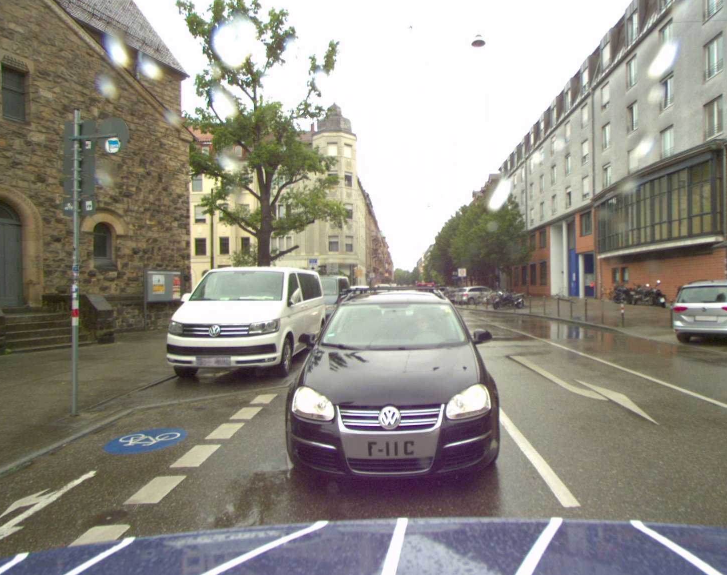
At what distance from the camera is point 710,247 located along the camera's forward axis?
19.6 meters

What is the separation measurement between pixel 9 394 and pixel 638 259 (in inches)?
1146

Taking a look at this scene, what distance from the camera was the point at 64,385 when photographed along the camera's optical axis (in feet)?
26.1

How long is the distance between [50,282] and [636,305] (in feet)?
89.1

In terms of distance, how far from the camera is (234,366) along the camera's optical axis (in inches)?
281

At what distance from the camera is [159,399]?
7.14 meters

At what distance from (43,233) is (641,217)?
28.3 meters

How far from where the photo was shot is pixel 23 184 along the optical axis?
12.5 m

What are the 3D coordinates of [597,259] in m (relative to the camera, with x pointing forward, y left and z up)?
(31.72, -17.21, 2.02)

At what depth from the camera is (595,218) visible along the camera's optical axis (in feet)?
104

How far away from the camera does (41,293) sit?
1289 centimetres

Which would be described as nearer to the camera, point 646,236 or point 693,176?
point 693,176

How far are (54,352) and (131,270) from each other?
4597 mm

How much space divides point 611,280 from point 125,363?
29517mm

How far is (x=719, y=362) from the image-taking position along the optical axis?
32.9 ft

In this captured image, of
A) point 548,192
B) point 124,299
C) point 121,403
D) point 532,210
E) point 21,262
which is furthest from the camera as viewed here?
point 532,210

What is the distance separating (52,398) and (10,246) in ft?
24.7

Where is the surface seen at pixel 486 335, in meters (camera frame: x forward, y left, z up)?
(15.14, -4.27, -1.64)

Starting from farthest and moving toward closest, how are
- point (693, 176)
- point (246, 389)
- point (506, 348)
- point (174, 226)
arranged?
point (693, 176), point (174, 226), point (506, 348), point (246, 389)

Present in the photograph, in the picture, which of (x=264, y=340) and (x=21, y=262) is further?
(x=21, y=262)

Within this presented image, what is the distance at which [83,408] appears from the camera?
6.61 m

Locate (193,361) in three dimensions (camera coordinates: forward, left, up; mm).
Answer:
(7155, 2516, -1125)
